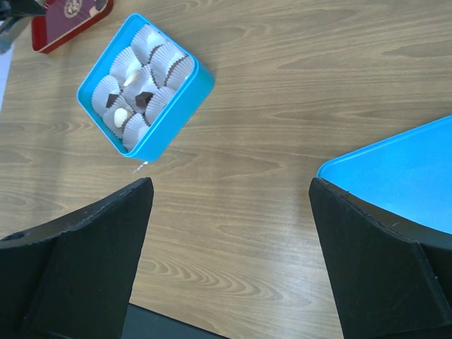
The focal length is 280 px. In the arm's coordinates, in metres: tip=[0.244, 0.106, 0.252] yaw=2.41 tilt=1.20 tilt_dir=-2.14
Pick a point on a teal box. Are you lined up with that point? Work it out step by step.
Teal box: at (196, 87)
Going straight down, the gripper lands at: (300, 231)
Gap right in the picture ≈ -0.134 m
Gap up in the picture ≈ 0.220 m
Picture right, in the arm's axes = (cos(yaw), sin(yaw)) = (cos(2.41), sin(2.41)) = (-0.744, 0.668)
Picture up, in the arm's axes = (-sin(yaw), cos(yaw)) = (-0.668, -0.744)
Move = gap right × picture right + gap up × picture up = -0.134 × (-0.744, 0.668) + 0.220 × (-0.668, -0.744) = (-0.047, -0.253) m
New position = tip + move = (0.244, 0.106) + (-0.047, -0.253) = (0.197, -0.147) m
Length of the move = √((-0.047)² + (-0.253)²) = 0.257 m
Lined up (within 0.02 m)? 0.257 ≥ 0.02, so no
